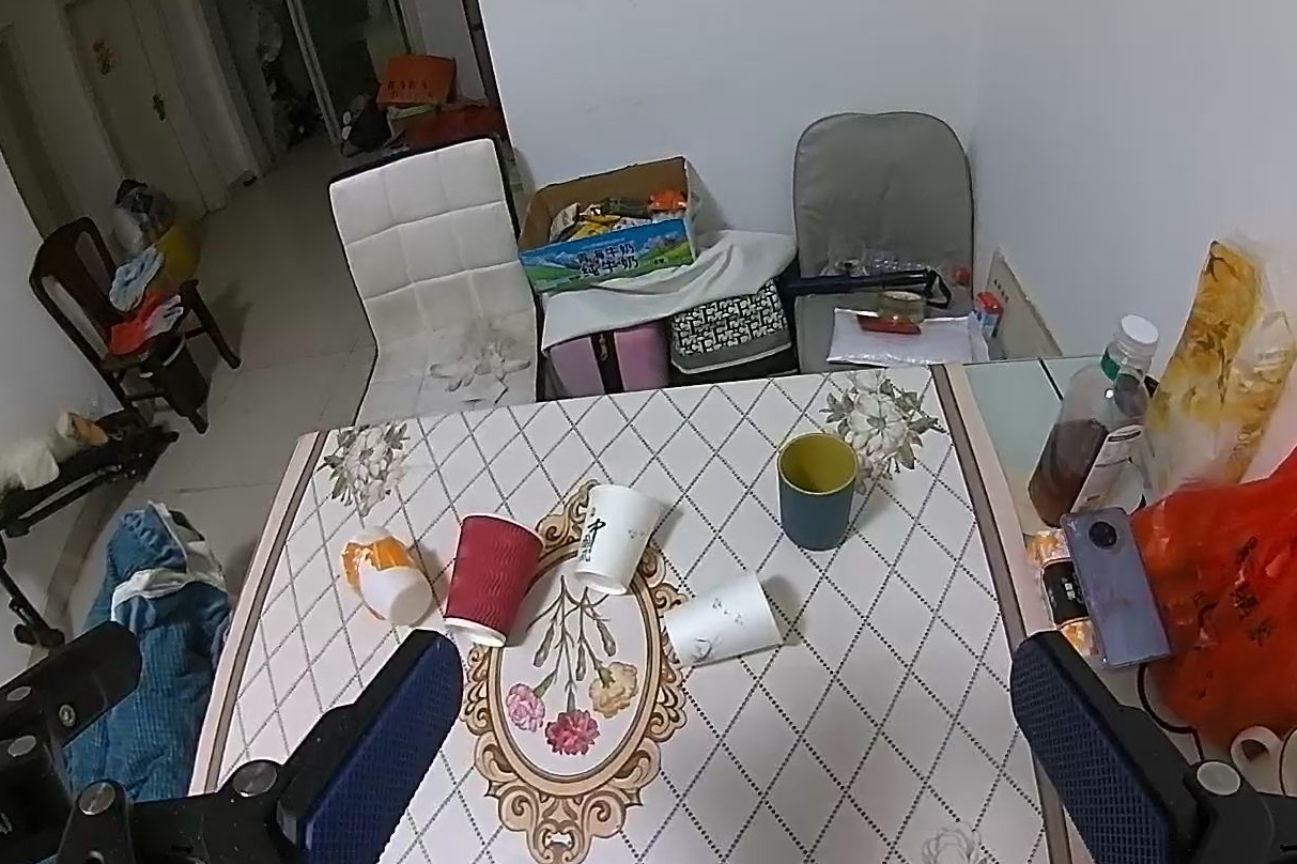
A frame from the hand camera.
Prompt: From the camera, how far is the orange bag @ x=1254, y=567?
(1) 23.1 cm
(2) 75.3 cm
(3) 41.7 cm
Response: 3

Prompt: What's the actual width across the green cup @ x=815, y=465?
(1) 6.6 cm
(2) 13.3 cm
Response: 1

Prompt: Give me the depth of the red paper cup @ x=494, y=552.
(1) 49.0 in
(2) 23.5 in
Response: 2

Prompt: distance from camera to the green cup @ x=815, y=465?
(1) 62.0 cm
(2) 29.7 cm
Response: 1

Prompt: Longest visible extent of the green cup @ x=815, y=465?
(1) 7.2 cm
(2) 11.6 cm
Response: 2

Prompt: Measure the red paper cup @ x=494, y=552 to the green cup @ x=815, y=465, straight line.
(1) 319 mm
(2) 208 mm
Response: 1

